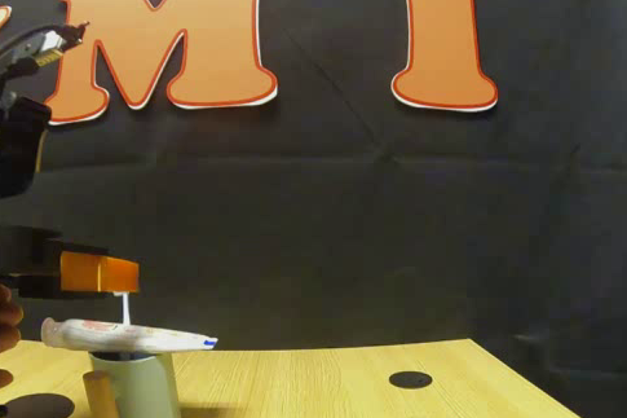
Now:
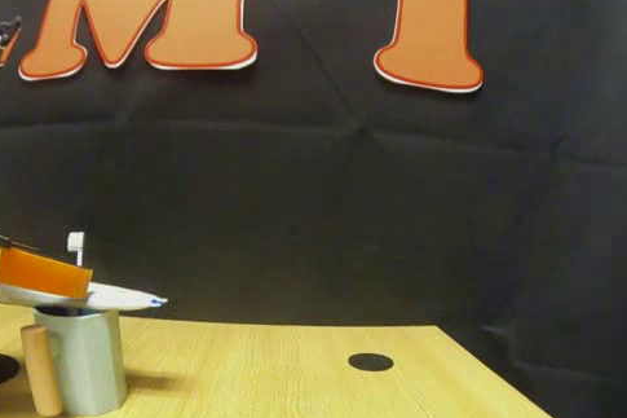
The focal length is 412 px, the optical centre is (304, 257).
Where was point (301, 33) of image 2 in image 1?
[318, 63]
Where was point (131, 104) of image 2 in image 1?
[159, 144]
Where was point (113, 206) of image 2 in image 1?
[151, 249]
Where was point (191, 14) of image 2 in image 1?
[208, 51]
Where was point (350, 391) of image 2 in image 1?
[393, 409]
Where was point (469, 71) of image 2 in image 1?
[484, 89]
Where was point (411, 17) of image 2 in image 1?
[423, 39]
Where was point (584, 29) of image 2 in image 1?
[589, 34]
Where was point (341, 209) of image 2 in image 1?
[372, 233]
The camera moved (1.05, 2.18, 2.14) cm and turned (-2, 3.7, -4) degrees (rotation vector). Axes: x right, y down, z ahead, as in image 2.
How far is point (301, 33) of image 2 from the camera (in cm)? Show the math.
Match in image 1: (318, 63)
Lens distortion: too large to triangulate
Depth by eye ≈ 45.3 cm
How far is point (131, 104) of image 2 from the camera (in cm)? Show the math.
Match in image 1: (159, 144)
Lens distortion: too large to triangulate
Depth by eye ≈ 46.9 cm
